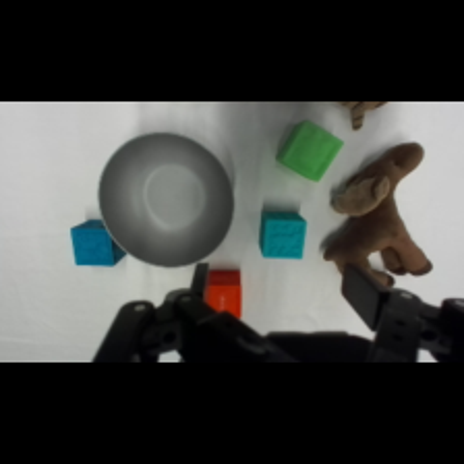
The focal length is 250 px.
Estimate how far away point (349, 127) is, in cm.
34.9
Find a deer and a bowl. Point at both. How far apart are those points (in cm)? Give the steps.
Deer: pixel (378, 212), depth ≈ 33.8 cm
Bowl: pixel (166, 199), depth ≈ 38.3 cm
Offset in the image plane ≈ 29.8 cm
Depth offset = 38.3 - 33.8 = 4.5 cm
Straight-line distance = sqrt(offset in the image plane^2 + depth offset^2) = sqrt(29.8^2 + 4.5^2) = 30.1 cm
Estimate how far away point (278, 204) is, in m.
0.382
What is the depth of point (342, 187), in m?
0.373
